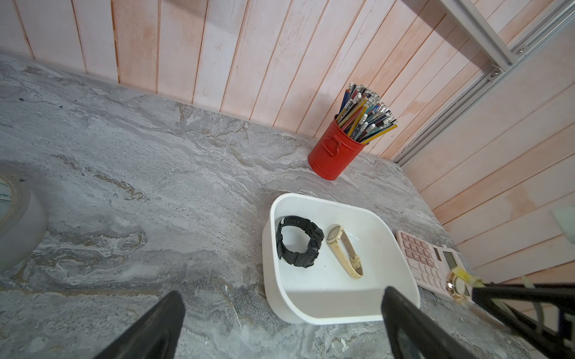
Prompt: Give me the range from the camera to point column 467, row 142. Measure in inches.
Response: 24.8 in, roughly.

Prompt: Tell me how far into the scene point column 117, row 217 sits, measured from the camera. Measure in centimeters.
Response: Maybe 24.4 cm.

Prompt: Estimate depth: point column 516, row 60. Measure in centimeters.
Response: 52.7 cm.

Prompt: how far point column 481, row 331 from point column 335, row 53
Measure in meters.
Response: roughly 0.631 m

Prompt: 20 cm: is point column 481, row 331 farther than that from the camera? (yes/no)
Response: yes

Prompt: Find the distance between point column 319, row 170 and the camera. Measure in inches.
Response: It's roughly 18.6 in from the lens.

